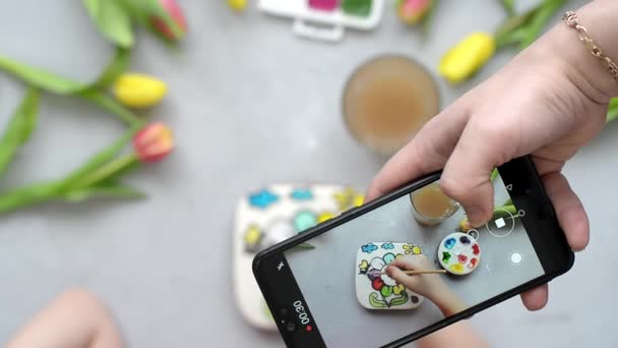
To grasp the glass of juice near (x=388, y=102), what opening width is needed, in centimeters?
8.0 cm.
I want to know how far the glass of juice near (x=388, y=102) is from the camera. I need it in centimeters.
70.1 cm.
